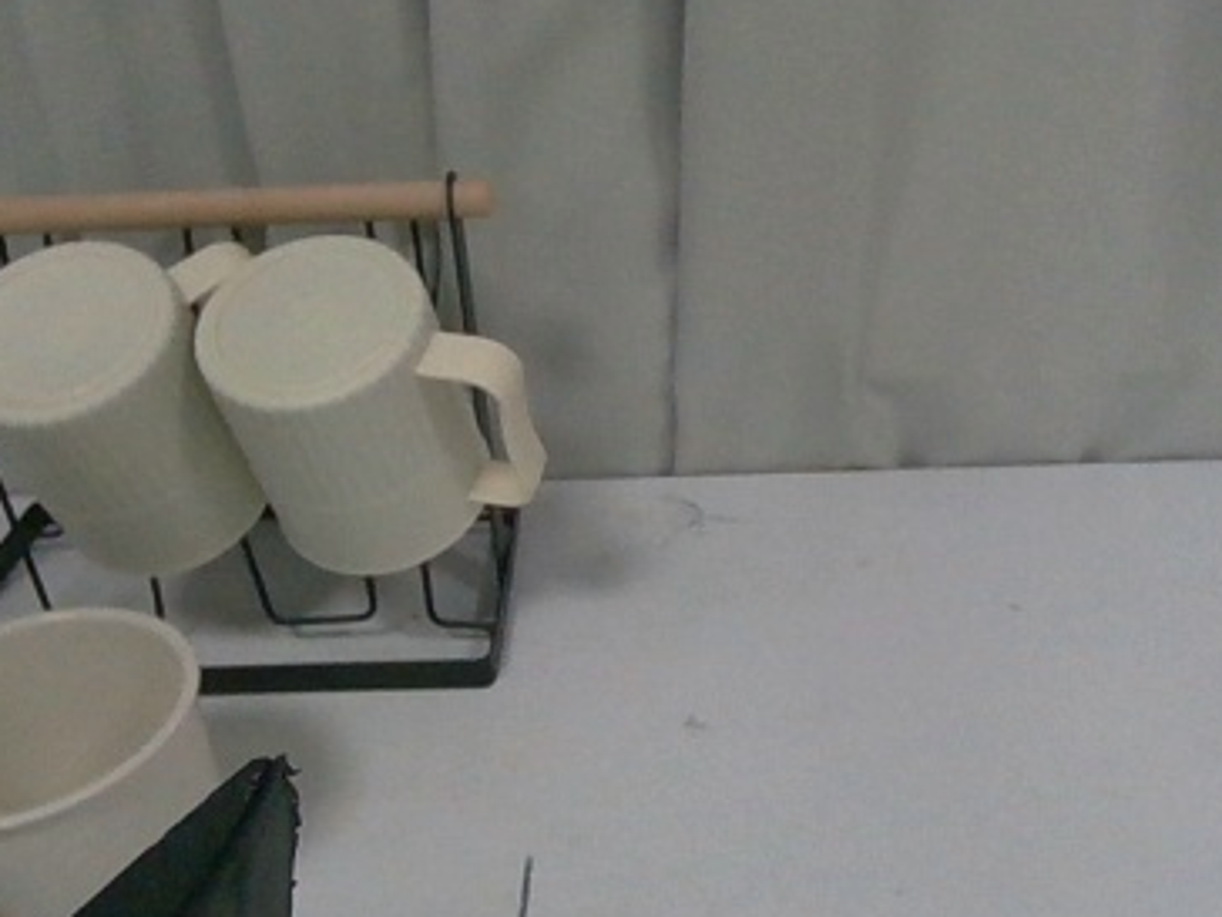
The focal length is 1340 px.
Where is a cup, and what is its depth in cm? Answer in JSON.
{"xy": [68, 347], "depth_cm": 41.7}
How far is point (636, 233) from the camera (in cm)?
55.4
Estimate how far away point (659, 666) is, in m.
0.522
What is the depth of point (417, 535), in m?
0.469
